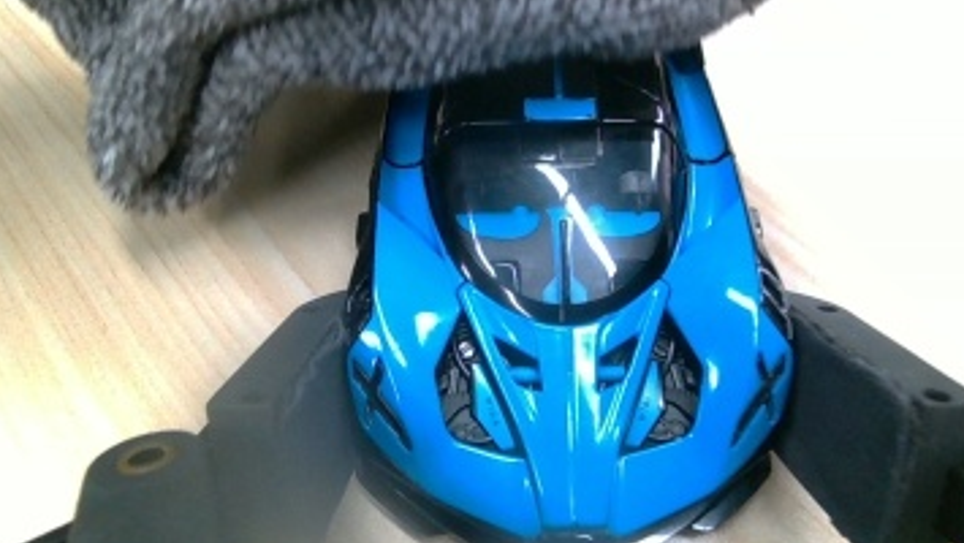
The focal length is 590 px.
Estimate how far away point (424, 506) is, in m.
0.076
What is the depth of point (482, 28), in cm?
8.5
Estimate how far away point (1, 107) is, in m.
0.145
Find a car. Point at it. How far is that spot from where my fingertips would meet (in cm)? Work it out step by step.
Where the fingertips would meet: at (556, 329), depth ≈ 11.2 cm
Car: at (568, 324), depth ≈ 7.7 cm
Forward = object depth − fingertip depth = 7.7 − 11.2 = -3.5 cm
Right of the fingertips ≈ -0.1 cm
Down from the fingertips ≈ -0.3 cm
Distance = √(forward² + right² + down²) = √((-3.5)² + (-0.1)² + (-0.3)²) = 3.5 cm
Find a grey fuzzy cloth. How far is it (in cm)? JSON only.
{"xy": [191, 42], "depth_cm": 9.0}
